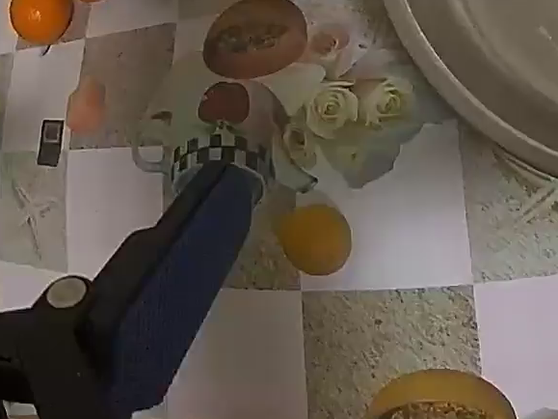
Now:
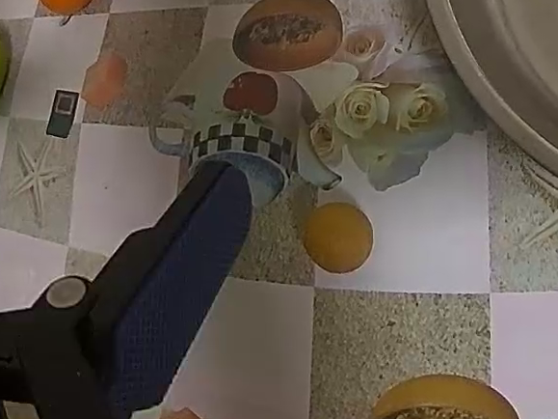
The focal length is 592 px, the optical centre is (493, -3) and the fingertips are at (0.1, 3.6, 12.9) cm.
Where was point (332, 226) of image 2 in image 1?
[311, 229]
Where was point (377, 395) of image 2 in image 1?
[371, 394]
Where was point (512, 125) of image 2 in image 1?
[476, 115]
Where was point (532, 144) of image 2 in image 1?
[498, 132]
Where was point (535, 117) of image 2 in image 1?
[501, 103]
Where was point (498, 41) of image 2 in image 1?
[459, 28]
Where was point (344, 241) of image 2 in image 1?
[324, 243]
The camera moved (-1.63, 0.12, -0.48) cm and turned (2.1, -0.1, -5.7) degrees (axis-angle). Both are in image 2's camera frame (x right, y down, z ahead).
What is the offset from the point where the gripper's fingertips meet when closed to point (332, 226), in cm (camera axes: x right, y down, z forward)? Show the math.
Same point in image 1: (311, 229)
Lens distortion: too large to triangulate
Estimated depth ~ 19.3 cm
Right of the camera ~ -5.7 cm
Down from the camera ~ 8.1 cm
From the fingertips = (right, down, depth) - fingertips = (-5.7, 8.1, 19.3) - (0.1, 3.6, 12.9) = (-5.8, 4.5, 6.4) cm
Would the fingertips close on that exact spot? no
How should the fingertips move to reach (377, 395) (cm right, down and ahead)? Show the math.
Same point in image 1: (371, 394)
Lens distortion: too large to triangulate
Estimated depth ~ 17.4 cm
Right of the camera ~ -4.2 cm
Down from the camera ~ 14.2 cm
From the fingertips = (right, down, depth) - fingertips = (-4.2, 14.2, 17.4) - (0.1, 3.6, 12.9) = (-4.3, 10.6, 4.5) cm
Would the fingertips close on that exact spot? no
